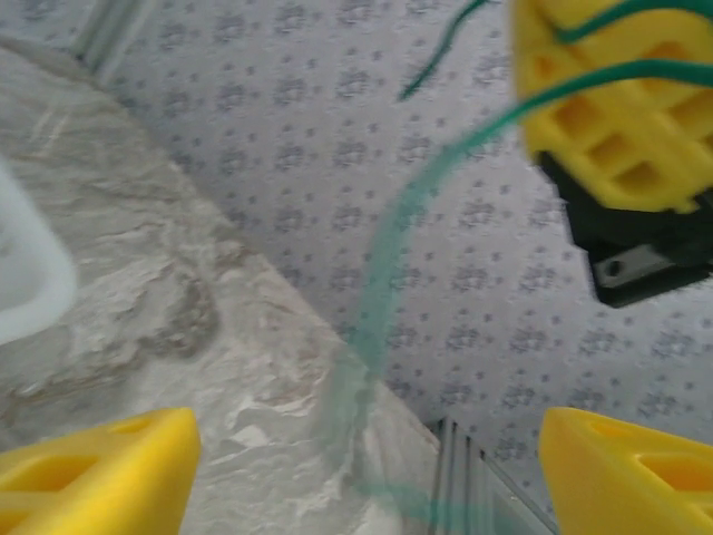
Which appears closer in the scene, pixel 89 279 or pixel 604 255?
pixel 604 255

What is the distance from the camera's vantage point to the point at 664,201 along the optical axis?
0.355 feet

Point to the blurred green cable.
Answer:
(384,280)

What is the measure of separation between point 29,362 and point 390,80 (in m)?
0.473

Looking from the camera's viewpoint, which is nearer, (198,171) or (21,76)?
(21,76)

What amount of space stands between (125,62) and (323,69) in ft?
0.986

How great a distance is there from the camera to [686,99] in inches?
3.66

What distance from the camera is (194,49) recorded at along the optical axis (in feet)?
1.953

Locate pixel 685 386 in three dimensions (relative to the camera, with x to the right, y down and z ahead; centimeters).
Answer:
(41.4, 15.1, 55.2)

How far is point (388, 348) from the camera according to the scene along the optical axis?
639mm

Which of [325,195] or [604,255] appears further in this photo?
[325,195]

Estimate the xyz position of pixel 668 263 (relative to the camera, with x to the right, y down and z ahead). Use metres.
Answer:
(0.096, -0.001, 0.136)

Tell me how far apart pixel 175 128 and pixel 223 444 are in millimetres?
479

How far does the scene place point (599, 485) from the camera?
72 mm

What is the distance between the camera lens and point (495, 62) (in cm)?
51.5

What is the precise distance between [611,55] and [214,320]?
1.292 feet

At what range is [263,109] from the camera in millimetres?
595

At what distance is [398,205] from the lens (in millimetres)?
586
